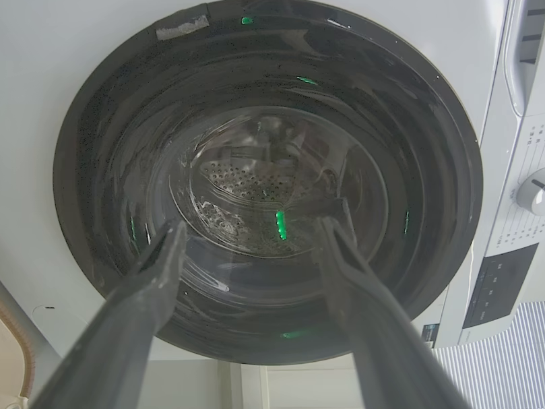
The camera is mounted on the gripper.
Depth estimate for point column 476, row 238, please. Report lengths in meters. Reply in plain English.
About 0.439 meters.
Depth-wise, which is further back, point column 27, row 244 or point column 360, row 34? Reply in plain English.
Probably point column 27, row 244.
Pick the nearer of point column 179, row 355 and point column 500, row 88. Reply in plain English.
Point column 500, row 88 is closest.
